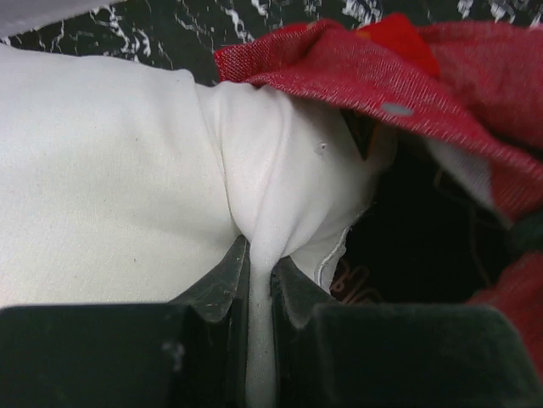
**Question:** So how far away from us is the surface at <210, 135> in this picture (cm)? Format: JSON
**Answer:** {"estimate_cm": 15.8}

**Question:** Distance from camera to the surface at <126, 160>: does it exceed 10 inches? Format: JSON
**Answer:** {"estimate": false}

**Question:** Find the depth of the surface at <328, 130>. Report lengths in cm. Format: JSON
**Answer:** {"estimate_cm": 15.7}

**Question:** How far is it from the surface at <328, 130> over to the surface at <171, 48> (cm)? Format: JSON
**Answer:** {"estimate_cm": 28.4}

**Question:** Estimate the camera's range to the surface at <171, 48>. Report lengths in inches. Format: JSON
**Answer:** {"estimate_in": 14.4}

